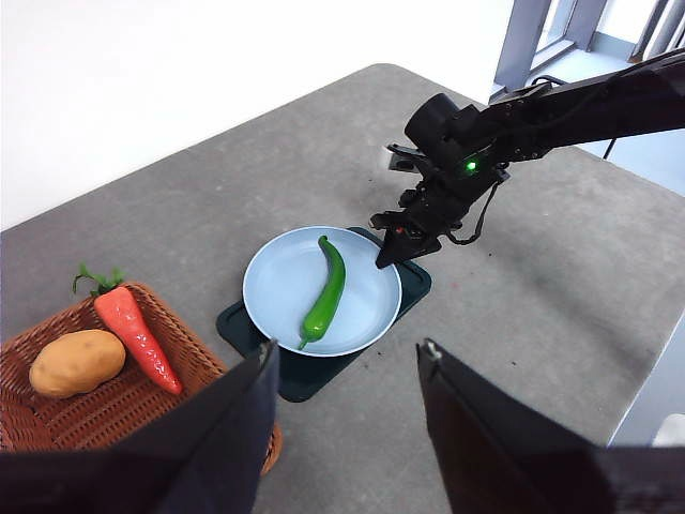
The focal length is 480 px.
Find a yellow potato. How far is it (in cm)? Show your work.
Pixel: (81, 359)
Endpoints: (69, 334), (84, 392)
Apparent size = √((84 − 69)² + (392 − 334)²) = 60 px
Physical size ≈ 6.3 cm
Depth = focal length × physical size ÷ apparent size = 480 × 6.3 ÷ 60 = 50.4 cm
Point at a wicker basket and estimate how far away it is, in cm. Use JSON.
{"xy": [36, 423], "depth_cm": 50.2}
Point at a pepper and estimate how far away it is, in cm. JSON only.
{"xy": [319, 316], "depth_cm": 61.2}
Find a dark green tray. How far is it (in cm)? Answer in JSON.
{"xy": [305, 374], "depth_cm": 57.3}
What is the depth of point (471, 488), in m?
0.09
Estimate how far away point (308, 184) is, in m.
0.83
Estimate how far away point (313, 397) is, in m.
0.56
